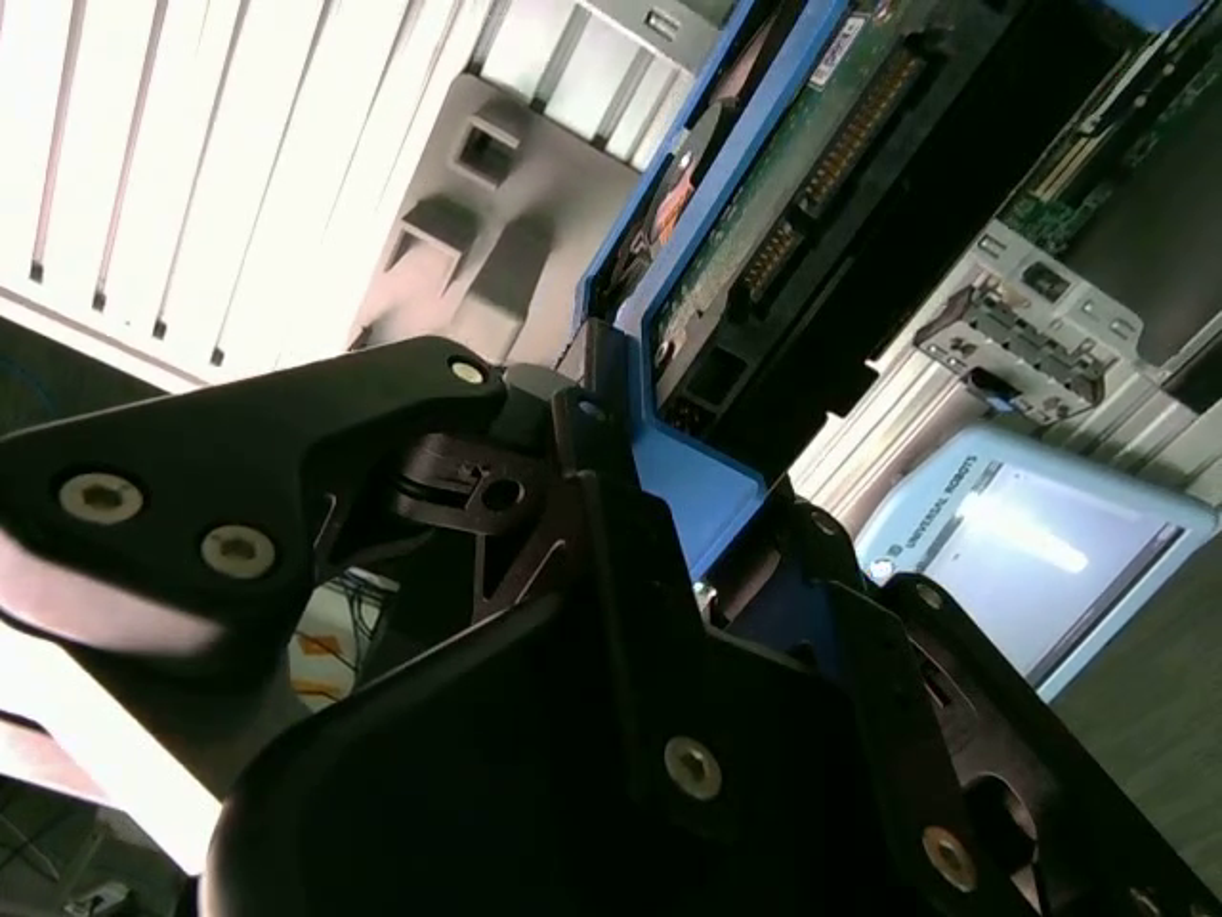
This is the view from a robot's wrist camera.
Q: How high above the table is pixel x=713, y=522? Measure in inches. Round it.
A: It's 14 inches up.
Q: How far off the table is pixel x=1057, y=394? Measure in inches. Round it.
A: Its height is 5 inches.
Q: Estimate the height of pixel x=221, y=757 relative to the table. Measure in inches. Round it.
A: Its height is 17 inches.
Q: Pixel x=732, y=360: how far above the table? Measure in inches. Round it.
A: It's 14 inches up.
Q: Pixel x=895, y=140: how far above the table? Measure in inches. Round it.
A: It's 14 inches up.
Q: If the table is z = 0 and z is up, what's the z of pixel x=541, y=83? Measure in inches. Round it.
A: Its height is 0 inches.
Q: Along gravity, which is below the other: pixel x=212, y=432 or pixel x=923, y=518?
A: Pixel x=923, y=518 is lower.
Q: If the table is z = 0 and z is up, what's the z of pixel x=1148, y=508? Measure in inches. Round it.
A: It's 1 inch up.
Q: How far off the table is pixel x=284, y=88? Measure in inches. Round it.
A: Its height is 0 inches.
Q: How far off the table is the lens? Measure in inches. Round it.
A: The camera is at 18 inches.
